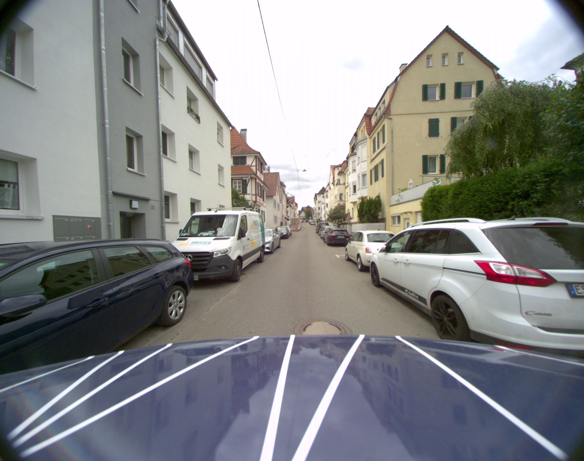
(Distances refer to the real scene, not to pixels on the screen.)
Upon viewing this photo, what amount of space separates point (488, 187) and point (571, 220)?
8.19ft

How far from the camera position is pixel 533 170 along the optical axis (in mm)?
6019

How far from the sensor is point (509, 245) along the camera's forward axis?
2.37 metres

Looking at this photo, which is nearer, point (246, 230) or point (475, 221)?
point (246, 230)

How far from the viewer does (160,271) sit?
3.36 m

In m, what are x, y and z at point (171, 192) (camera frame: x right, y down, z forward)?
(-5.17, -1.72, 8.72)

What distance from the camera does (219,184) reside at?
14403 millimetres

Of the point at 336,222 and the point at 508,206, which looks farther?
the point at 336,222

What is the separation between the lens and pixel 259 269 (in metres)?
8.46

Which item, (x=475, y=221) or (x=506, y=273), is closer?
(x=506, y=273)

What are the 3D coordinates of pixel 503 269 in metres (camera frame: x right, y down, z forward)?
(2.27, 0.40, 2.21)

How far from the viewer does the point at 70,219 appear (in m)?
5.02

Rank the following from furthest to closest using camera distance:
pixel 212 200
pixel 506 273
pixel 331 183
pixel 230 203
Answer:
pixel 331 183
pixel 230 203
pixel 212 200
pixel 506 273

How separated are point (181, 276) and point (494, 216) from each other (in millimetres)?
10150

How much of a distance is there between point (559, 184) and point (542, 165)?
3.03 feet

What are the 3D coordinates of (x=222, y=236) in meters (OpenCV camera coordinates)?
(-2.24, 0.10, 6.46)

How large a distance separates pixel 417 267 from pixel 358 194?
2458 centimetres

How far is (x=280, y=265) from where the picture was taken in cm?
903

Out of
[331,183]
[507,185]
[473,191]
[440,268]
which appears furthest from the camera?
[331,183]

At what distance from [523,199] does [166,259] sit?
393 inches

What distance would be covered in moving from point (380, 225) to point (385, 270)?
1575 centimetres

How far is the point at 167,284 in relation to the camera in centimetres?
335

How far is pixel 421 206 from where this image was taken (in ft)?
38.2
